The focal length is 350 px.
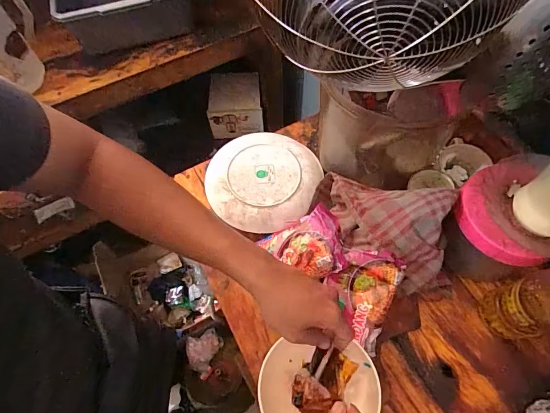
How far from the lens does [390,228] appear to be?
1.570 feet

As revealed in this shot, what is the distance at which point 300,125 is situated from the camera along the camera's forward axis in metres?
0.730

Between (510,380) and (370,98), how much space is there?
0.450 m

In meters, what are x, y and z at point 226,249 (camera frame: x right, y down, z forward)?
(-0.053, 0.047, 0.377)

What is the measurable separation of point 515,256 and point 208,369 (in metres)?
0.994

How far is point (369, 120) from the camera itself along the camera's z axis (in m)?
0.458

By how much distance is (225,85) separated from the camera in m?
1.170

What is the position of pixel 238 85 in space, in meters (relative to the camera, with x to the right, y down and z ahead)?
(-0.123, -0.409, 1.186)

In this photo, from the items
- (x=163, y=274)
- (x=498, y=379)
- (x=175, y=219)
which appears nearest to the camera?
(x=175, y=219)

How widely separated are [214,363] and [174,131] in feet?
2.523

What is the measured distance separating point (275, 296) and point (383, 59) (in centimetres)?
24.8

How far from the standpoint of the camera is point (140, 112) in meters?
1.087

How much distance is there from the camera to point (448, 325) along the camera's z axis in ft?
1.745

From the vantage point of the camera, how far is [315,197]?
583mm

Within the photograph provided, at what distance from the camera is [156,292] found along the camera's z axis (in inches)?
56.33

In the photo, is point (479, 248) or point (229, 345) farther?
point (229, 345)

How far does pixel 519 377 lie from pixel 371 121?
41.2 centimetres

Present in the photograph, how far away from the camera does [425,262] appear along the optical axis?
47.7 centimetres

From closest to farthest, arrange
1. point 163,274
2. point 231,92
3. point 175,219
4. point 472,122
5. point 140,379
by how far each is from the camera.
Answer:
point 175,219
point 140,379
point 472,122
point 231,92
point 163,274

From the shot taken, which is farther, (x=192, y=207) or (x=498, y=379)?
(x=498, y=379)

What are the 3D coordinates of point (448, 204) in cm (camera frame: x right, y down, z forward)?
(22.5, -0.2, 45.2)

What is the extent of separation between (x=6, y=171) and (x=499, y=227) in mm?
539
